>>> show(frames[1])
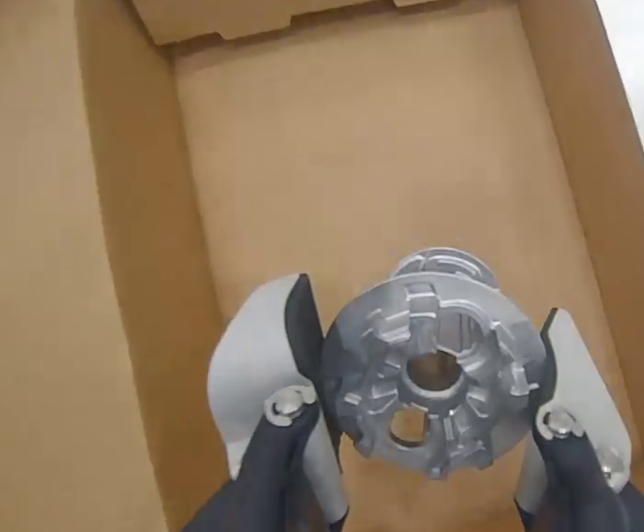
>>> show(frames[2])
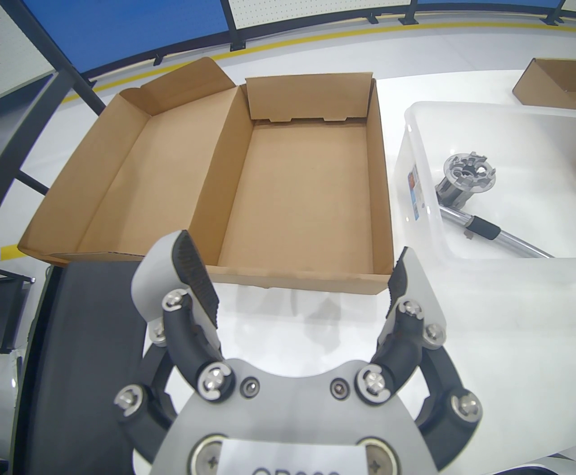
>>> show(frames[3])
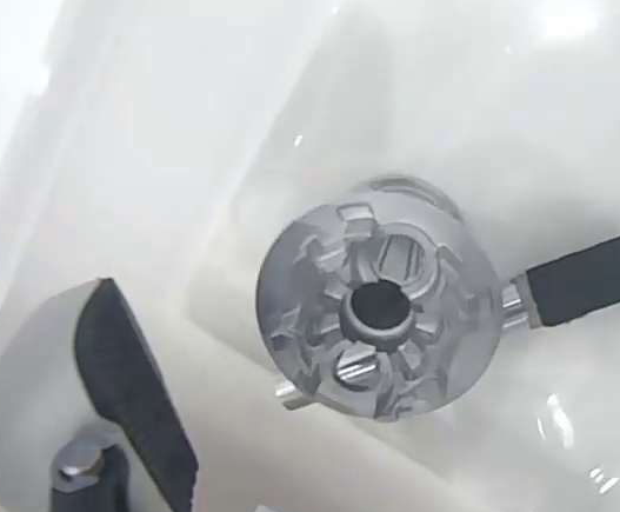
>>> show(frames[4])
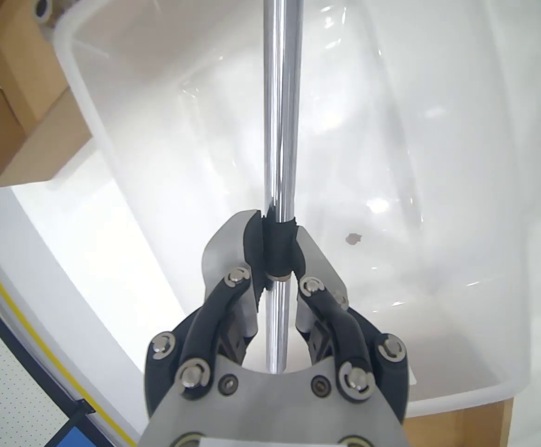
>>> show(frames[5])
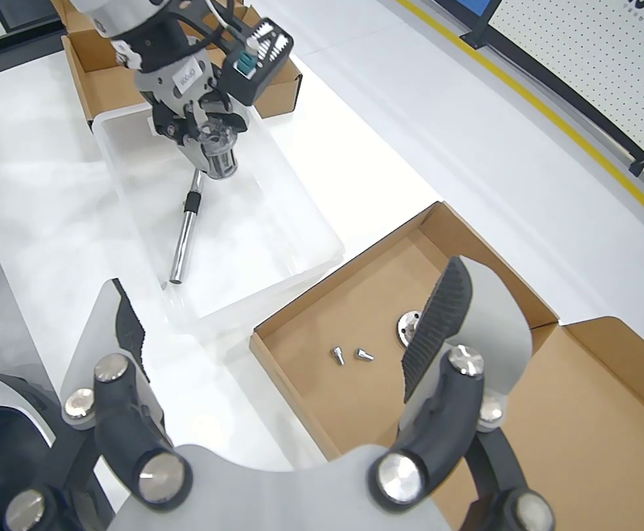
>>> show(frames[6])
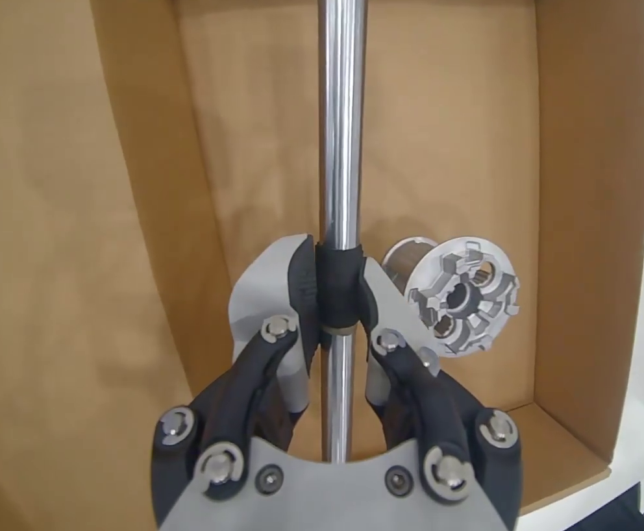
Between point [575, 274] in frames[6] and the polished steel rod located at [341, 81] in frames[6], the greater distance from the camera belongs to point [575, 274] in frames[6].
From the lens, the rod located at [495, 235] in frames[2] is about 24.2 centimeters away.
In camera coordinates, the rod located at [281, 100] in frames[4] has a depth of 10.2 centimeters.
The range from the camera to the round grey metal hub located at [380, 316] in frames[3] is 12.9 centimeters.
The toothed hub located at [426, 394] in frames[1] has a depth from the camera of 11.0 centimeters.
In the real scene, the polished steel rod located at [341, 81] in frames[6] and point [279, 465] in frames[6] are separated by 10.9 centimeters, point to point.
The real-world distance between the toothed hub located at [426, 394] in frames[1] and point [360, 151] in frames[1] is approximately 17.8 centimeters.
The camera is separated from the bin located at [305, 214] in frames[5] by 40.7 centimeters.
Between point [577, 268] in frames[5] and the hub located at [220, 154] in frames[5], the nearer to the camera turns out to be the hub located at [220, 154] in frames[5].
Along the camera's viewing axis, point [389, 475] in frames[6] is 6.2 centimeters out.
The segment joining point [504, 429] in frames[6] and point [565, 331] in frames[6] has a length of 18.8 centimeters.
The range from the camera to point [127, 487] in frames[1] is 17.8 centimeters.
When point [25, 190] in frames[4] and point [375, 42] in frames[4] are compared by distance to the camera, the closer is point [375, 42] in frames[4].
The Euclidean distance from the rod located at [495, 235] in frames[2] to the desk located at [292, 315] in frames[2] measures 26.1 centimeters.
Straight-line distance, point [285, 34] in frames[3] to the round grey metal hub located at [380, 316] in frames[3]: 9.0 centimeters.
